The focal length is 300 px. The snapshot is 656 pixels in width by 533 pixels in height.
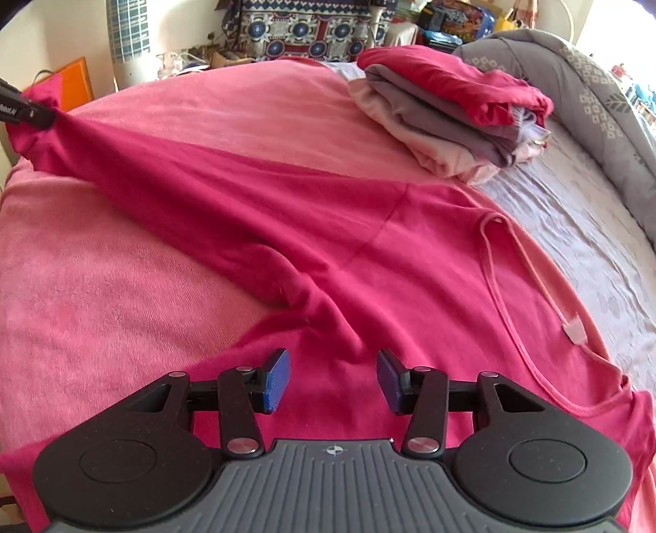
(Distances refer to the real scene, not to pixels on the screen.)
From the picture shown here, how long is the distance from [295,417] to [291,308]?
0.227 feet

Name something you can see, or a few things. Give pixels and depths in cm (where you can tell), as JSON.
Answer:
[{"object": "grey quilt", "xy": [595, 103]}, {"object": "pink blanket", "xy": [103, 295], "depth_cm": 17.4}, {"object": "magenta long-sleeved shirt", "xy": [369, 246], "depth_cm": 22.6}]

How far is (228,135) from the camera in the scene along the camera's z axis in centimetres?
28.5

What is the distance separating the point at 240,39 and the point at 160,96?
1003 millimetres

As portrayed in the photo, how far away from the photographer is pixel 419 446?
5.7cm

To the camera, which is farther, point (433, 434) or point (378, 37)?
point (378, 37)

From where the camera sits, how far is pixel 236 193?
0.228 m

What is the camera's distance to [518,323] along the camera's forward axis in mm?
226

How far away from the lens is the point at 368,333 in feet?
0.561

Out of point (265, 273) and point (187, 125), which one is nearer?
point (265, 273)

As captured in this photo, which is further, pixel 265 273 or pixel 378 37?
pixel 378 37

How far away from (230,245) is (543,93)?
2.834 ft

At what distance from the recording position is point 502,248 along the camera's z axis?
0.263 metres

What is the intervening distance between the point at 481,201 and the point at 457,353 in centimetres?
19.3

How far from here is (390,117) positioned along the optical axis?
303 millimetres

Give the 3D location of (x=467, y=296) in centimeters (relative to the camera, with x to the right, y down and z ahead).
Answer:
(10.0, 1.1, 21.7)

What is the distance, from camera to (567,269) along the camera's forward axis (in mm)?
293

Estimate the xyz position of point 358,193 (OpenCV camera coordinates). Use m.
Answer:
(0.020, -0.076, 0.254)
